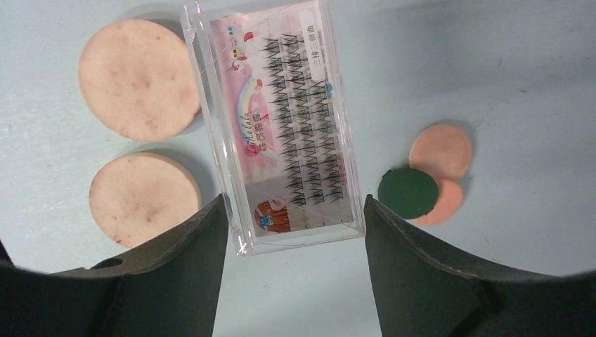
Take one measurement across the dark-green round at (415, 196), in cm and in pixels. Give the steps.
Real size: about 5.3 cm
Endpoints: (384, 175), (433, 208)
Size in the image = sqrt((433 - 384)^2 + (208 - 175)^2) = 59 px
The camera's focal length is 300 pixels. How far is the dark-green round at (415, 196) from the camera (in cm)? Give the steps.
Depth = focal length * real size / size in the image = 300 * 5.3 / 59 = 26.9 cm
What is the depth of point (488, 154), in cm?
28.8
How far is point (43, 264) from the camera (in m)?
0.271
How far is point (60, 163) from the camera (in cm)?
24.8
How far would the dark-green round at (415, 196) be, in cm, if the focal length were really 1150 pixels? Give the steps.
Depth = focal length * real size / size in the image = 1150 * 5.3 / 59 = 103.3 cm
